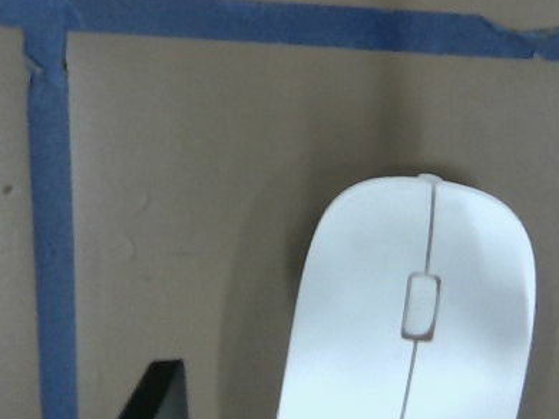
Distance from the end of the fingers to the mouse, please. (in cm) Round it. 2 cm
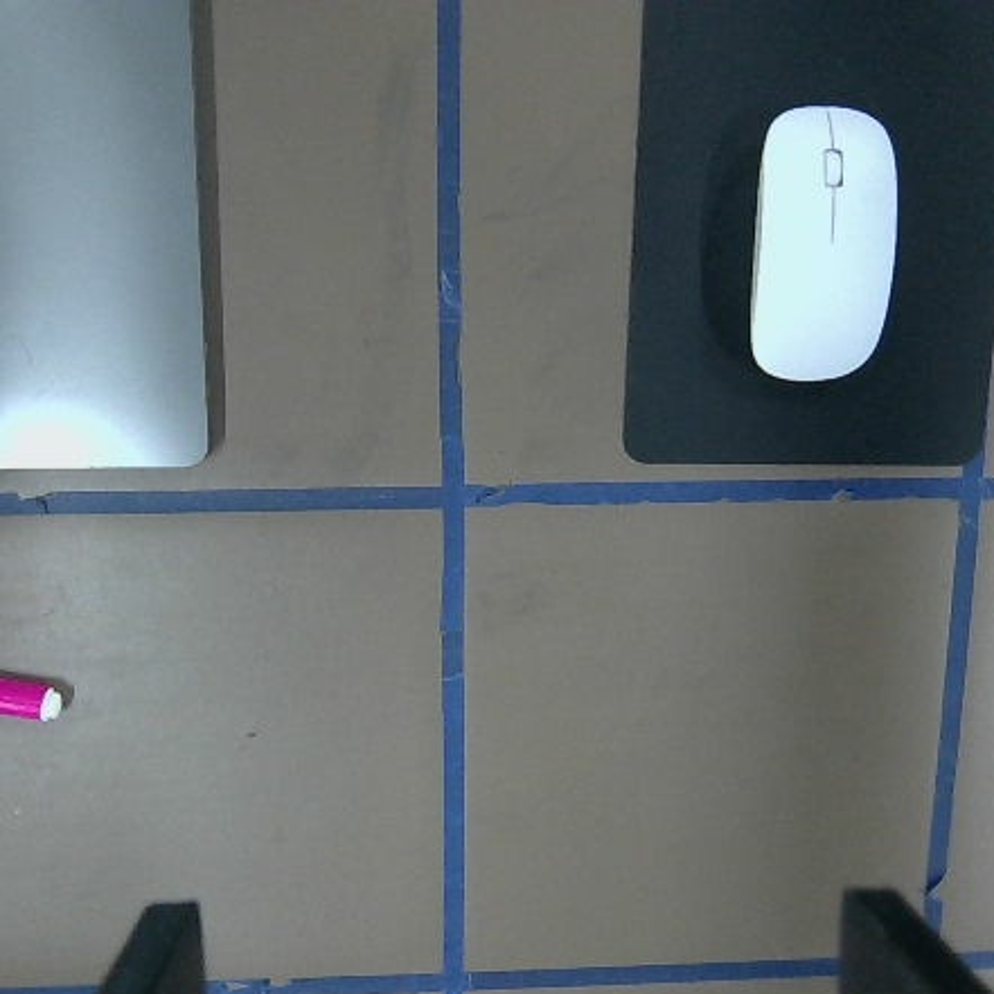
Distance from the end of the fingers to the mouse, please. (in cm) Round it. 36 cm
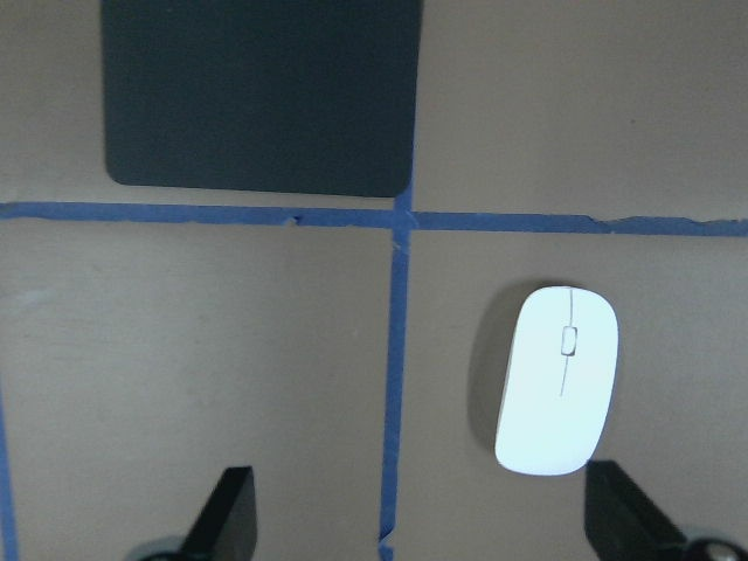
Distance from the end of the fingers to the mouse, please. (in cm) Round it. 16 cm
